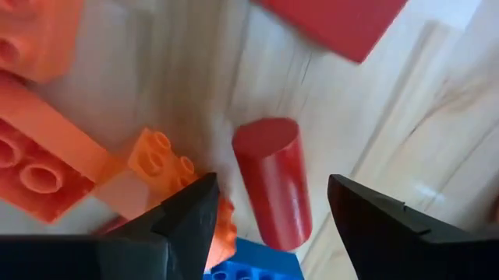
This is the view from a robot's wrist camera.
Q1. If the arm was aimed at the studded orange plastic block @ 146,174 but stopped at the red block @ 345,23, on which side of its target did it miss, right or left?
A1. Right

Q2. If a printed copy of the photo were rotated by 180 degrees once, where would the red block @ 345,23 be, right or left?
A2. Left

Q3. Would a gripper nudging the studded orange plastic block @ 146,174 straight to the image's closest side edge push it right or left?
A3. Left

